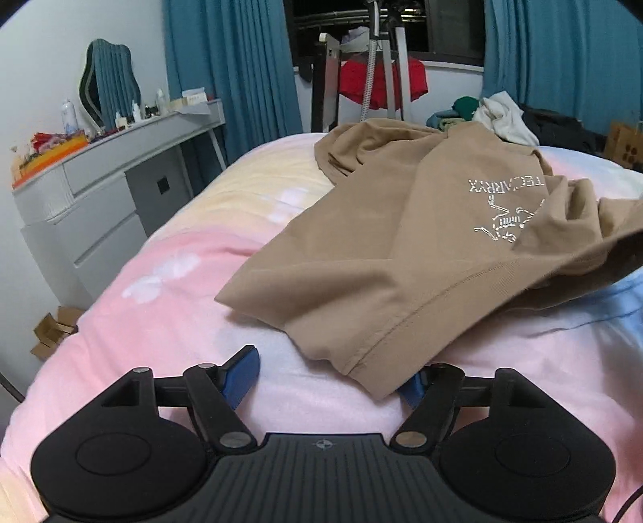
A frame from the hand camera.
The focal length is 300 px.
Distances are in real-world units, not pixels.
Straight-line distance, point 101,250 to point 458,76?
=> 186 cm
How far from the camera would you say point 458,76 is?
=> 125 cm
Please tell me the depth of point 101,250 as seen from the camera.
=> 88 cm
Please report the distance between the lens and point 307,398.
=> 15 cm
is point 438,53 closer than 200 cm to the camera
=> yes
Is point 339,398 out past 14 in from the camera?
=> no
